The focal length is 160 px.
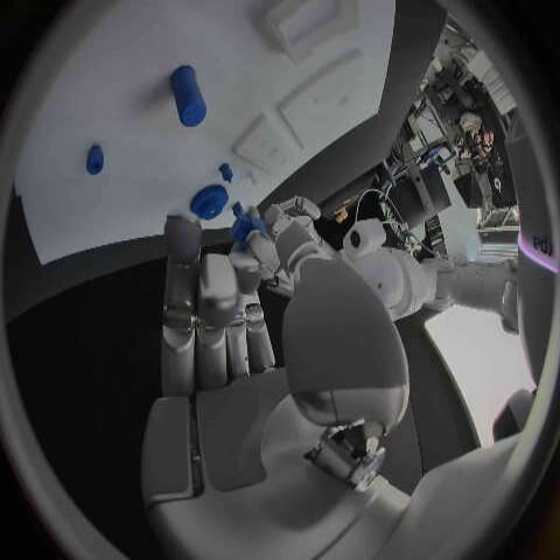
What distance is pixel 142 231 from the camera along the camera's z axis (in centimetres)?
17.6

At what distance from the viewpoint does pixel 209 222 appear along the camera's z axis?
0.288 metres

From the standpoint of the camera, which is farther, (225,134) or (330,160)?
(330,160)

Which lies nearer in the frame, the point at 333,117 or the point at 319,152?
the point at 333,117

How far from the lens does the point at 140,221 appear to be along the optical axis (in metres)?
0.156

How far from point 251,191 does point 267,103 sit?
16.1 cm

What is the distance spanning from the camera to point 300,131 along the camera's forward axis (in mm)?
184

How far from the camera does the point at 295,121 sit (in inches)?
6.43

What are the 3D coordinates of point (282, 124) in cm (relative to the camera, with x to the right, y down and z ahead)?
(0.9, -15.5, 16.0)

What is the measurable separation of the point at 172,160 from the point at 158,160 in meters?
0.015

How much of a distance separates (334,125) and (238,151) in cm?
16.4

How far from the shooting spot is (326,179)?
414 mm

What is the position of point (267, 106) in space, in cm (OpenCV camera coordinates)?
(-0.8, -14.6, 12.8)

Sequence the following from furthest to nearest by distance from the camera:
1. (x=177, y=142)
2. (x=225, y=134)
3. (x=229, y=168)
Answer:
1. (x=229, y=168)
2. (x=225, y=134)
3. (x=177, y=142)

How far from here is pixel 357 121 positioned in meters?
0.207

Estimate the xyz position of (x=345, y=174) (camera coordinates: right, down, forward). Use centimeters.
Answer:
(23.9, -28.4, 45.6)

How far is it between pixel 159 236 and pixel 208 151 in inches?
6.12

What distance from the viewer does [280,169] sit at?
0.839 ft

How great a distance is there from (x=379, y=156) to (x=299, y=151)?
43.0 cm

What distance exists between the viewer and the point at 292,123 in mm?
163

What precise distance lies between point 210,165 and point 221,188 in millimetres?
45

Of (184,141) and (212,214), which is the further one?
(212,214)

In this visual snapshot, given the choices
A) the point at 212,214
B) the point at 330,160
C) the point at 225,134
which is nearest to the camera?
the point at 225,134
